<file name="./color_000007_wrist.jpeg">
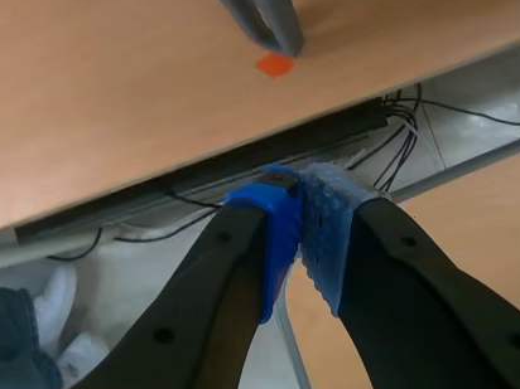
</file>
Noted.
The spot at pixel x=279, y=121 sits 15 inches from the camera.
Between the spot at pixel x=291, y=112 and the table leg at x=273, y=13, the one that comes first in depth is the table leg at x=273, y=13.
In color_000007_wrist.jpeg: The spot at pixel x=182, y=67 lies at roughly 16 inches from the camera.
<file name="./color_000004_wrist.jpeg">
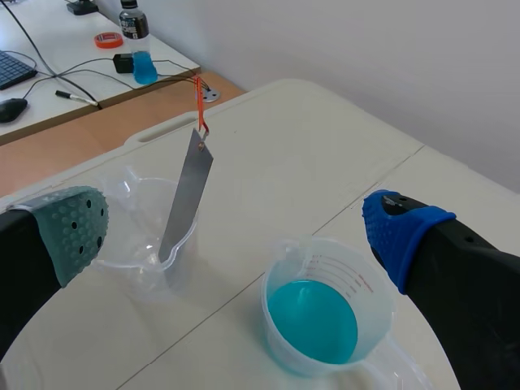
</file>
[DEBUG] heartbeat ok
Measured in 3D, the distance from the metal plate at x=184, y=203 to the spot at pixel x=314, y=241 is 4 inches.
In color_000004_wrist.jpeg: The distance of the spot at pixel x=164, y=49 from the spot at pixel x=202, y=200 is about 35 inches.
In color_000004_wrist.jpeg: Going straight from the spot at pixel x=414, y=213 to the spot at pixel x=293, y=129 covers 16 inches.
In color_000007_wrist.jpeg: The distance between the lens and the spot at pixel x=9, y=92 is 17 inches.
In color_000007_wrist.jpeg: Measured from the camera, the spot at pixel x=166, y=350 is 3 inches away.
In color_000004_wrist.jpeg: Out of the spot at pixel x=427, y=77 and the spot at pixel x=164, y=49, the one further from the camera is the spot at pixel x=164, y=49.
